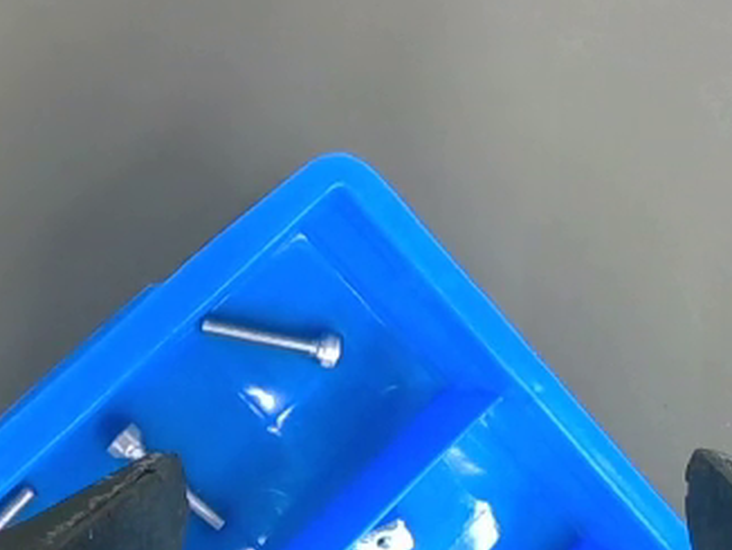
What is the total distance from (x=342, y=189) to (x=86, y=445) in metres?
0.129

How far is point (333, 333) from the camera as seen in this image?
31.9 centimetres

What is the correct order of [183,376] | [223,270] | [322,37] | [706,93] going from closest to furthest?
[223,270]
[183,376]
[322,37]
[706,93]

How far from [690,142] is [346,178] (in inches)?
7.40

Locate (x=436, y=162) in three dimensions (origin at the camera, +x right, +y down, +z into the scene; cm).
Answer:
(2.7, -4.2, 33.9)

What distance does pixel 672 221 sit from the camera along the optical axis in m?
0.359

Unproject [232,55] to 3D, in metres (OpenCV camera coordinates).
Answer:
(-0.047, -0.078, 0.326)

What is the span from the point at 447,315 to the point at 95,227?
0.431 ft

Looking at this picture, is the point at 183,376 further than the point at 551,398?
Yes

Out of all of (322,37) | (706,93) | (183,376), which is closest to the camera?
(183,376)

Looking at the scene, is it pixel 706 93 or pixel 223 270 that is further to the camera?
pixel 706 93

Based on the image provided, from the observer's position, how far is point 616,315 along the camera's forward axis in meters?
0.350

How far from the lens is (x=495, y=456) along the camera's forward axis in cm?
32.7

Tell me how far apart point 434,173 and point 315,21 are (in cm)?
7.0

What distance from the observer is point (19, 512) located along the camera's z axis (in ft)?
0.949

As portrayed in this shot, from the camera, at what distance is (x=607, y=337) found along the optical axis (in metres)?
0.348

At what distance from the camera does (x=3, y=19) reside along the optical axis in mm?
310

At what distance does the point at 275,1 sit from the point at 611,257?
162 millimetres

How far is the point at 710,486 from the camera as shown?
130mm

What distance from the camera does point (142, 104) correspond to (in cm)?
31.7

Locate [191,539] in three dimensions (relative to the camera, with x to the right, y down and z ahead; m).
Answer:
(-0.060, 0.092, 0.301)

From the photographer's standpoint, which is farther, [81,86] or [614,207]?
[614,207]

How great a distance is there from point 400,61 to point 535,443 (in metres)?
0.152
